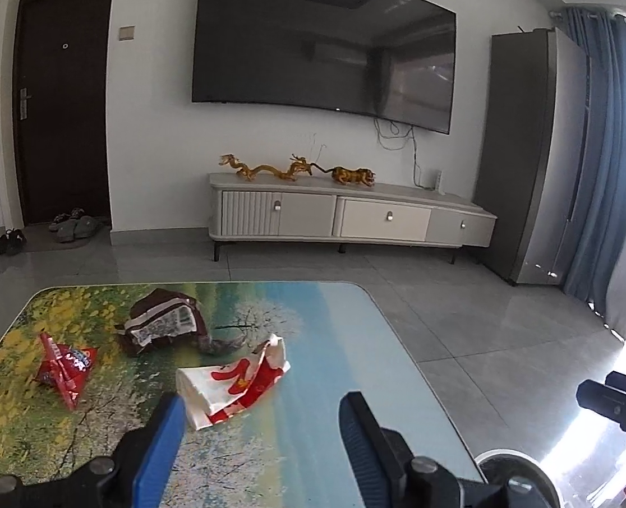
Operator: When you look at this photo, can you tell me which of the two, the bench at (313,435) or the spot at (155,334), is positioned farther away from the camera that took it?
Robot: spot at (155,334)
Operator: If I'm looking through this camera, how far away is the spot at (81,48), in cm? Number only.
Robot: 170.1
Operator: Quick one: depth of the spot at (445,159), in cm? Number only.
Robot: 213.8
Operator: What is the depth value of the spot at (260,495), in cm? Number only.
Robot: 22.3
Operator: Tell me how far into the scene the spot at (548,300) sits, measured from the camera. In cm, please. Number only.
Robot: 188.1
